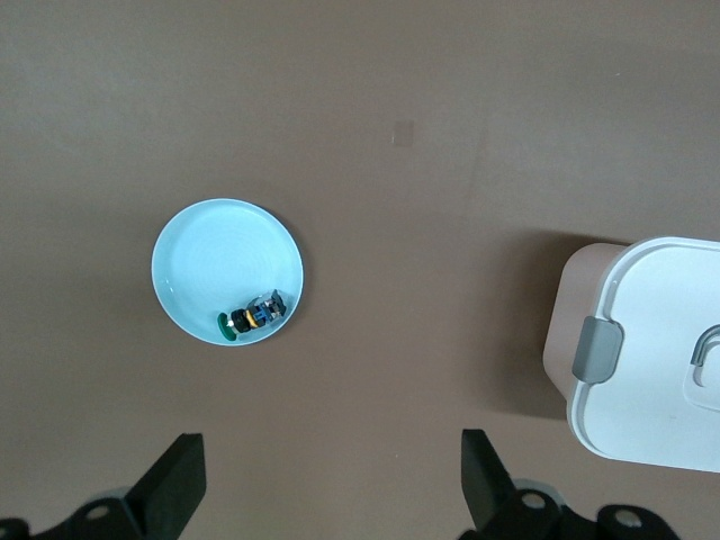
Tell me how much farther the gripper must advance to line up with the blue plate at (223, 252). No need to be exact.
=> 39 cm
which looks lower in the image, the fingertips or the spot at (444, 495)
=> the spot at (444, 495)
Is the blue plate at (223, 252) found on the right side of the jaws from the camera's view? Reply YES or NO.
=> NO
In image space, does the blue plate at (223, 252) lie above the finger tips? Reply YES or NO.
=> YES
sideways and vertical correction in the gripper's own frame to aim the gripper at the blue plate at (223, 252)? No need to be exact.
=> 17 cm left, 6 cm up
